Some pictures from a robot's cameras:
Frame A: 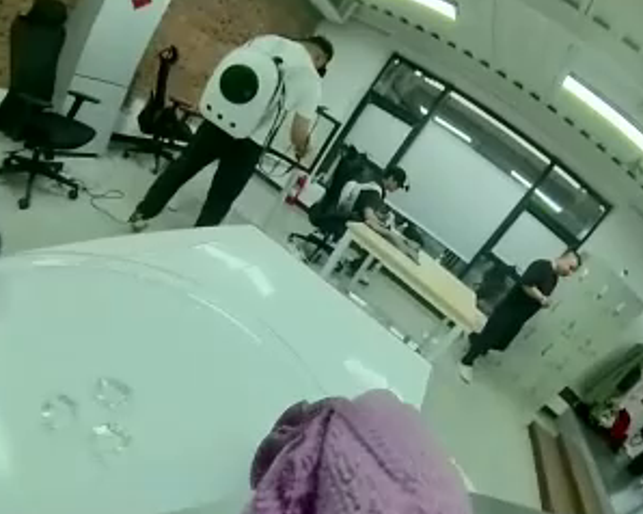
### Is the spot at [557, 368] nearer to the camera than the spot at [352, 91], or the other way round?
the spot at [557, 368]

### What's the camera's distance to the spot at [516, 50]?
~276 centimetres

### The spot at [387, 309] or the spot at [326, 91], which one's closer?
the spot at [387, 309]

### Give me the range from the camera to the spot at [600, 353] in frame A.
~277 centimetres

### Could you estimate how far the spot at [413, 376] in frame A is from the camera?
~33 centimetres

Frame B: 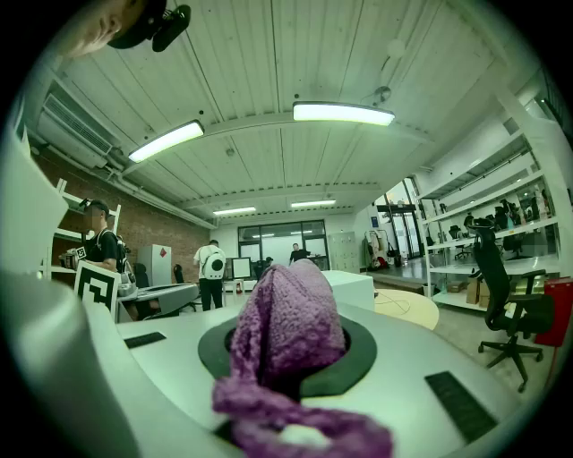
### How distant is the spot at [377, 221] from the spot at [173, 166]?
~655 centimetres

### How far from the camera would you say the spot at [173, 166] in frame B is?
~198 centimetres

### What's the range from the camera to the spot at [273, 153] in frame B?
~216 centimetres

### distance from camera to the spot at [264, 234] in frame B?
~530 centimetres

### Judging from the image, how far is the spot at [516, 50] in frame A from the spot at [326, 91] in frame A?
~264 centimetres

